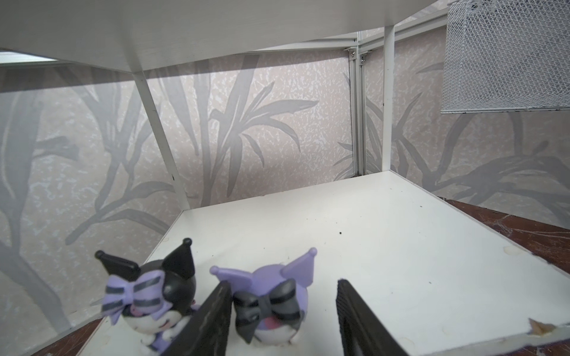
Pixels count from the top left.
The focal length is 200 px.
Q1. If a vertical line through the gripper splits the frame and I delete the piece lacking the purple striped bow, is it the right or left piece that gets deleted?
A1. right

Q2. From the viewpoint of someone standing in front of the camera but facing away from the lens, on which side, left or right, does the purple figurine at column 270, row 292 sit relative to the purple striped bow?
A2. right

